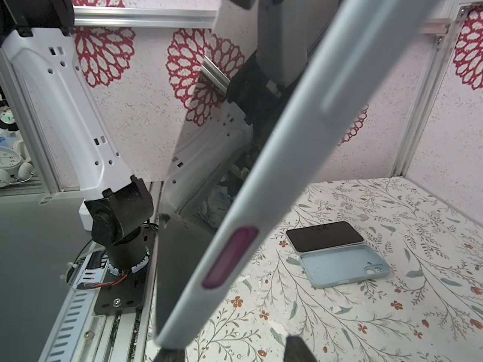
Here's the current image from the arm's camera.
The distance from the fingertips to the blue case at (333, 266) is 41.0 centimetres.
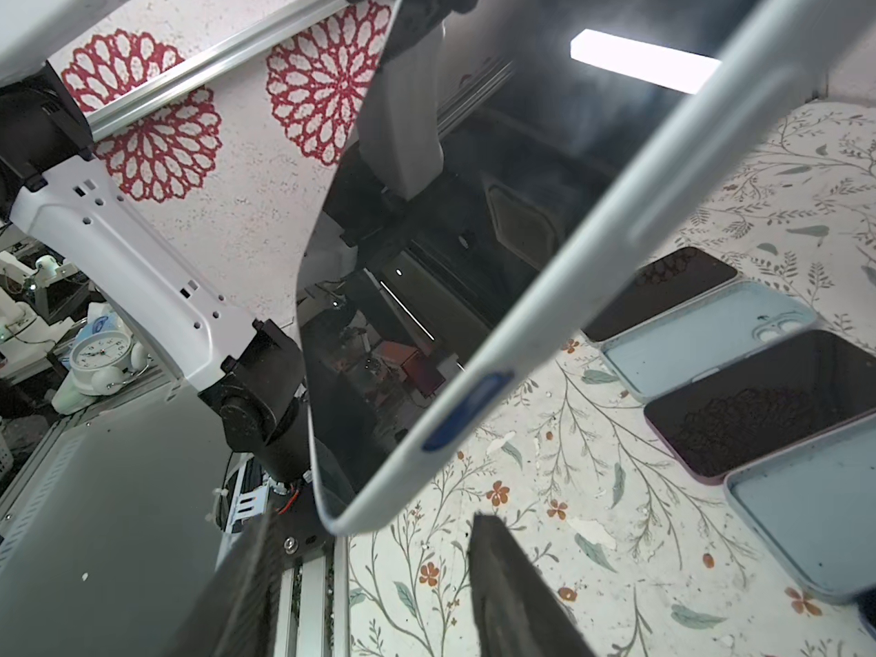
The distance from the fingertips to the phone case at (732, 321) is 43.6 centimetres.
